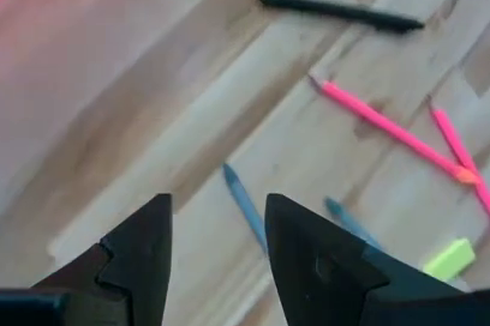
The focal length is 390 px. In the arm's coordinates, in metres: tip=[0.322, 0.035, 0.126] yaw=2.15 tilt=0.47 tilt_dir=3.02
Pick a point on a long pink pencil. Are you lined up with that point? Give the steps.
Long pink pencil: pixel (351, 102)
Where the gripper would land: (137, 177)
Error right in the picture: about 0.160 m
Error up in the picture: about 0.052 m
Picture right, in the arm's axes = (cos(yaw), sin(yaw)) = (cos(2.15), sin(2.15)) = (-0.547, 0.837)
Picture up, in the arm's axes = (-sin(yaw), cos(yaw)) = (-0.837, -0.547)
Move = error right * picture right + error up * picture up = 0.160 * (-0.547, 0.837) + 0.052 * (-0.837, -0.547) = (-0.131, 0.105) m
New position = tip + move = (0.322, 0.035) + (-0.131, 0.105) = (0.191, 0.140) m
Length of the move = sqrt((-0.131)^2 + 0.105^2) = 0.168 m
Lined up (within 0.02 m)? 0.168 >= 0.02, so no
